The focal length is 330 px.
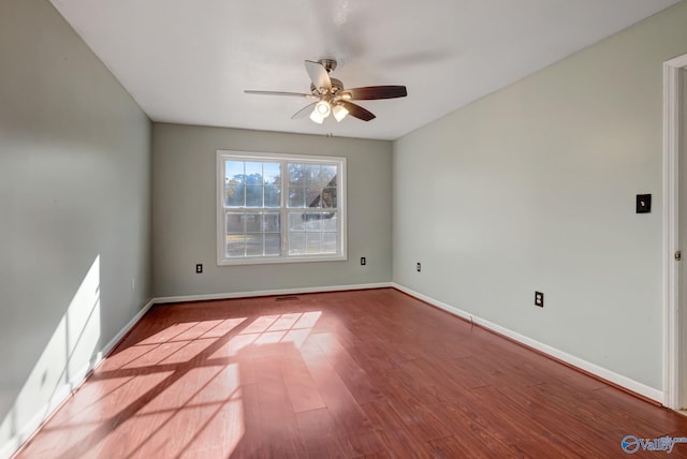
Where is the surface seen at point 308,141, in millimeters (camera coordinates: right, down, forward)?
(-514, -1305, 4812)

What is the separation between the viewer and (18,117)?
1580 mm

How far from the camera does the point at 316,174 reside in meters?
4.96

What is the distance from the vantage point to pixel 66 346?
203 cm

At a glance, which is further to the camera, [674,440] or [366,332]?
[366,332]

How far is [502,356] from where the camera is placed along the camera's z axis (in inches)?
105

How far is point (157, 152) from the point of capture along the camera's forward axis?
4.21 meters

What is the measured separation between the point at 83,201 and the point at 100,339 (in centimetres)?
111

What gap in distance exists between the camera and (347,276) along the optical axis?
5055 mm

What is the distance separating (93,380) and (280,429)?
1520mm

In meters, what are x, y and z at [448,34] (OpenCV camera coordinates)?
(0.72, -1.34, 2.24)

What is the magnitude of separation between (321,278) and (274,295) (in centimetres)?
74

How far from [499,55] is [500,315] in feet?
7.56

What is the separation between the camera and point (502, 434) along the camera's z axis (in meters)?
1.70

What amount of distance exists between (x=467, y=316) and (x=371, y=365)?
1.59m

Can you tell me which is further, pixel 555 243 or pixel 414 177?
pixel 414 177

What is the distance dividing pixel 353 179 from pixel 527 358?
3.30 m

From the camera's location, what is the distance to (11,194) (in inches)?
60.6

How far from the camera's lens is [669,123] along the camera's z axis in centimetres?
192

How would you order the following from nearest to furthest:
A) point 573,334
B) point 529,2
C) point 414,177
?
point 529,2, point 573,334, point 414,177

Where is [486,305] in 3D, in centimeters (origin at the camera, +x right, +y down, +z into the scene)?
(147, 78, 335)

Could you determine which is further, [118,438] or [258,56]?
[258,56]

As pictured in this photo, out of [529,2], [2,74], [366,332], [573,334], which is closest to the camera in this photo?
[2,74]
